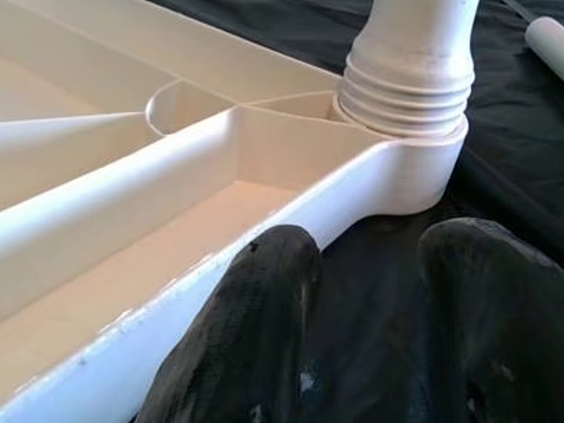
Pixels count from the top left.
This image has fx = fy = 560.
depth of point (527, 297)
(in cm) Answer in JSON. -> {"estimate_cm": 7}
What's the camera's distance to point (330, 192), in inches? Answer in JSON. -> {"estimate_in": 7}
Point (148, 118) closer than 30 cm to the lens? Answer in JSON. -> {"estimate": true}
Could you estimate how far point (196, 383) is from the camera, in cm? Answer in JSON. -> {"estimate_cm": 6}
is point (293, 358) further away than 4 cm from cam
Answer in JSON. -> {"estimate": true}
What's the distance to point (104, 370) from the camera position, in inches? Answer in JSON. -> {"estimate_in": 5}
